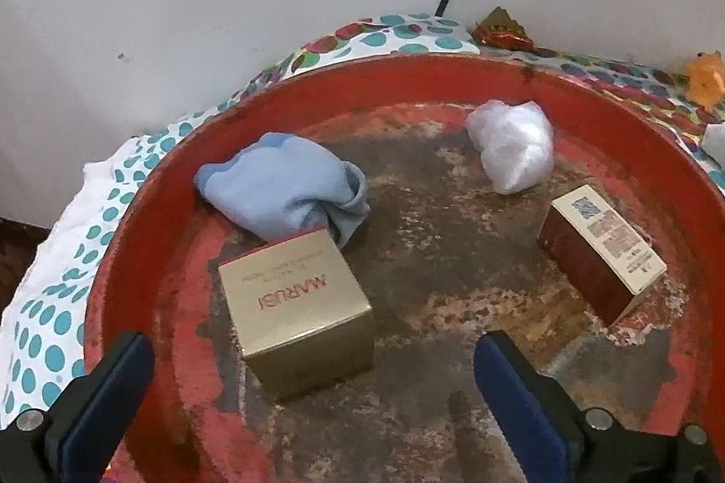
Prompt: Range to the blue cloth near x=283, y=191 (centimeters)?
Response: 17.5 cm

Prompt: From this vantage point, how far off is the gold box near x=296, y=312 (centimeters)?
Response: 12.8 cm

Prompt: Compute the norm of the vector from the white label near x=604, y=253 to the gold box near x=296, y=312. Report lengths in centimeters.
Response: 13.1 cm

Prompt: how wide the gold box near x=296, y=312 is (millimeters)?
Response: 44 mm

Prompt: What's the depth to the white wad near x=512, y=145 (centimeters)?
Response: 18.9 cm

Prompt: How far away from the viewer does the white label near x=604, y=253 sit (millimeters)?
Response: 139 mm

